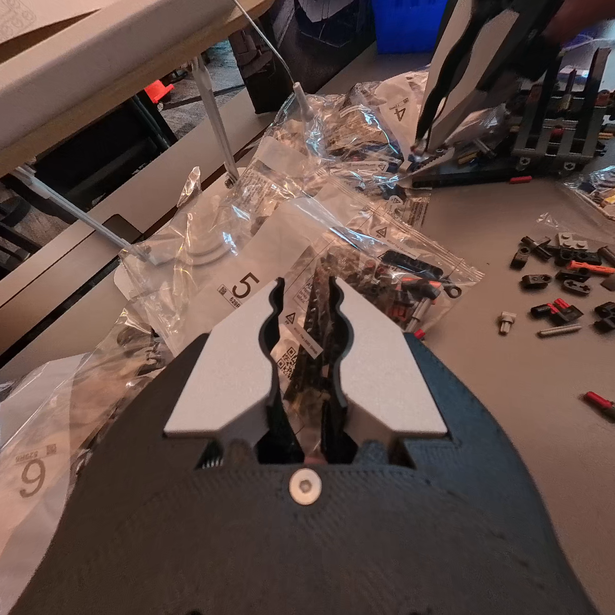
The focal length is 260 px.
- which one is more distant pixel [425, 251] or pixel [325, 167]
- pixel [325, 167]
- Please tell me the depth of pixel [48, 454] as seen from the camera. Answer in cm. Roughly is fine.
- roughly 17 centimeters
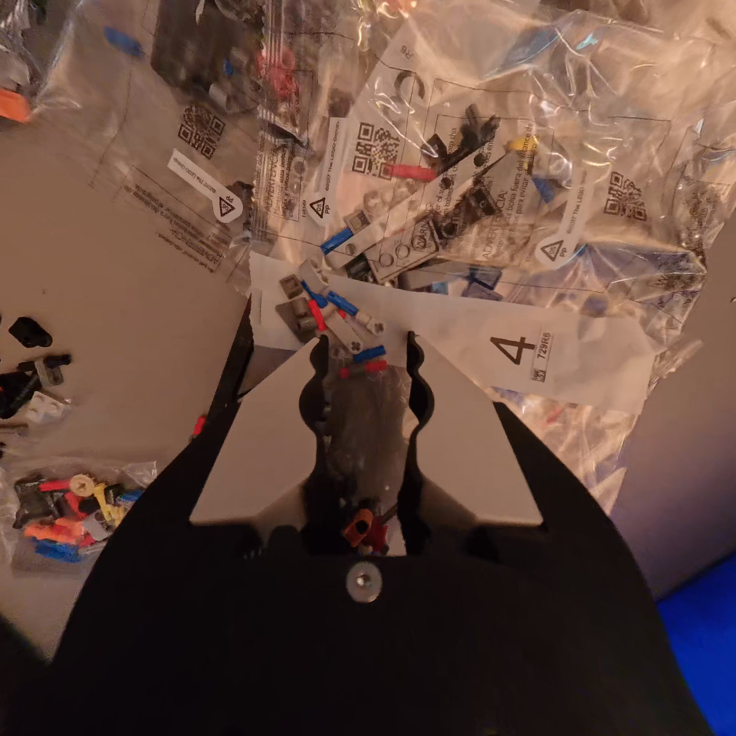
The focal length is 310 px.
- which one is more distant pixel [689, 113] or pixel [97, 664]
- pixel [689, 113]
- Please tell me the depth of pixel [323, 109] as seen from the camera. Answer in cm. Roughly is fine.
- roughly 12 centimeters
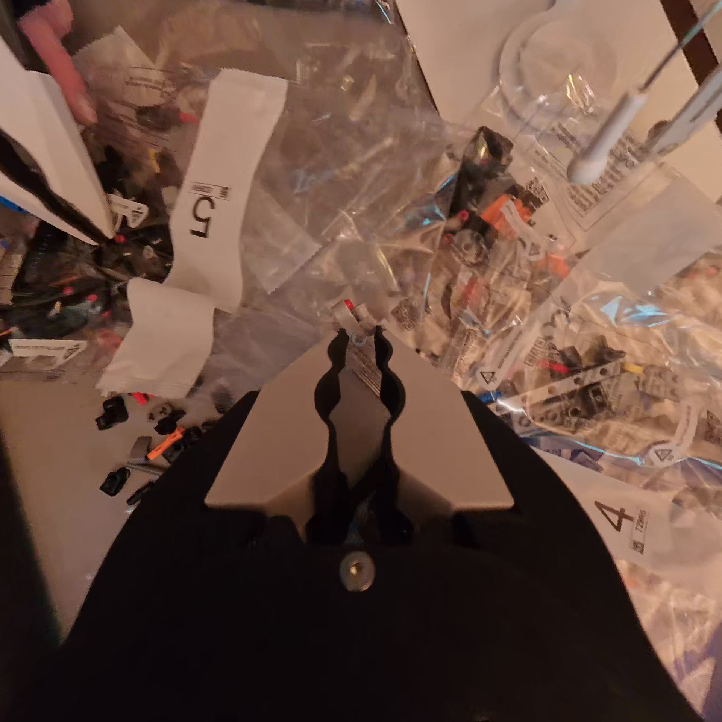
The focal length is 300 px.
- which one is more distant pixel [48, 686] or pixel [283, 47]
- pixel [283, 47]
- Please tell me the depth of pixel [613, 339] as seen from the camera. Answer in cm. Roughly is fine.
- roughly 18 centimeters
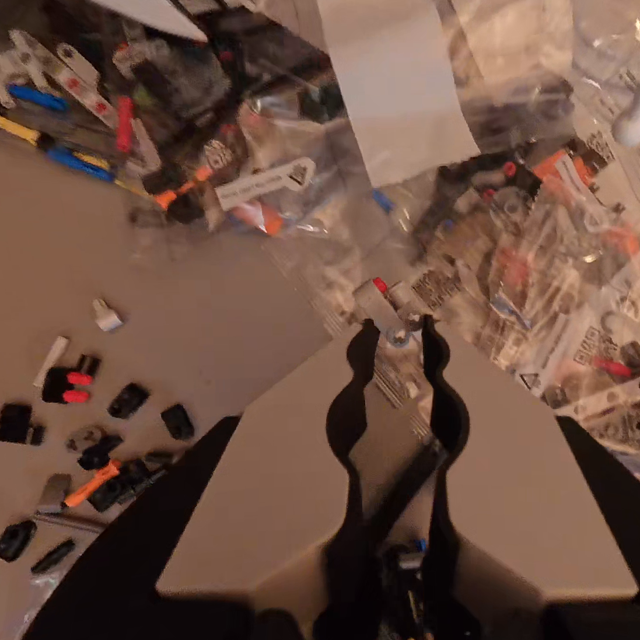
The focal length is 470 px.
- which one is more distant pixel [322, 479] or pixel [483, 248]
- pixel [483, 248]
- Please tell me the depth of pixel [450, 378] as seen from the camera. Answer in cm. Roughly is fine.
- roughly 10 centimeters
